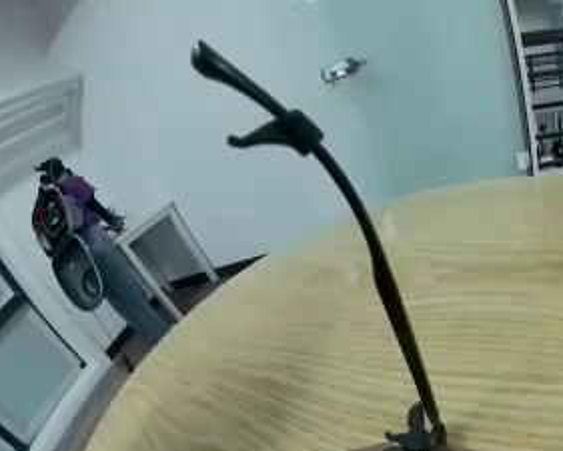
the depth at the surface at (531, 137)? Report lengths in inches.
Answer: 47.3 inches
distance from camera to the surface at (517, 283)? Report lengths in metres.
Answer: 0.147 metres
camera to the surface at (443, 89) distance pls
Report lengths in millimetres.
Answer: 1343 millimetres
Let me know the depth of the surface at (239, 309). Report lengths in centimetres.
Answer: 31.6 centimetres
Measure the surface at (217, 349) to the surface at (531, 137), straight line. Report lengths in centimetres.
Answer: 168.7 centimetres
